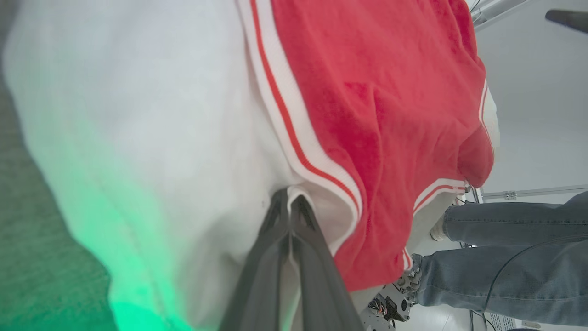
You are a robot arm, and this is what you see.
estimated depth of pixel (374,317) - 40 cm
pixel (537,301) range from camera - 47 cm
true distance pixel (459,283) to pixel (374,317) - 31 cm
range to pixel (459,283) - 55 cm
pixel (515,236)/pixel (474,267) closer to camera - Pixel (474,267)
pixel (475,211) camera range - 90 cm
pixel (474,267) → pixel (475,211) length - 46 cm
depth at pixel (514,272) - 52 cm
